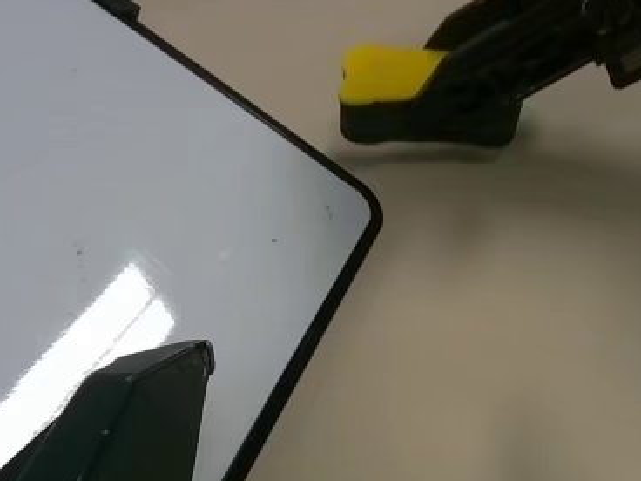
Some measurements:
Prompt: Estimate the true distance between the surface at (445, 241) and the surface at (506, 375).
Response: roughly 65 mm

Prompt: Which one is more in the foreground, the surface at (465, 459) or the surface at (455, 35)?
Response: the surface at (465, 459)

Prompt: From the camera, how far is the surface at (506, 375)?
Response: roughly 186 mm

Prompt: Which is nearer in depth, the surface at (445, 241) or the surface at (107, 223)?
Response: the surface at (107, 223)

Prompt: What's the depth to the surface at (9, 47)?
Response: roughly 203 mm

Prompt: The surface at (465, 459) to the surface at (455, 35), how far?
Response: roughly 166 mm

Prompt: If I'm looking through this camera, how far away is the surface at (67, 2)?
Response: roughly 224 mm

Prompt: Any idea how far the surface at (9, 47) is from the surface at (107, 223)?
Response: roughly 63 mm

